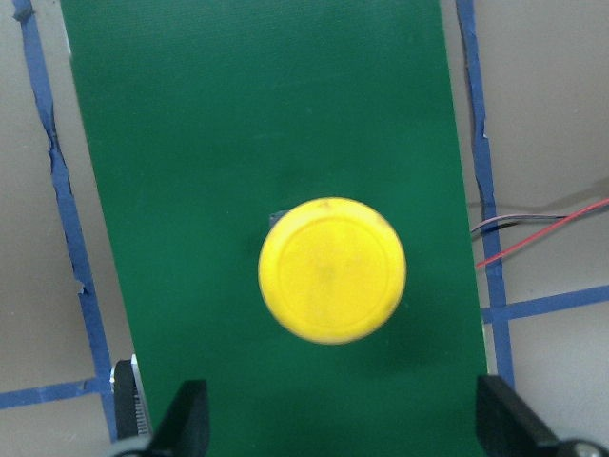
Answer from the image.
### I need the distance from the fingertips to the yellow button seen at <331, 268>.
roughly 1.8 inches

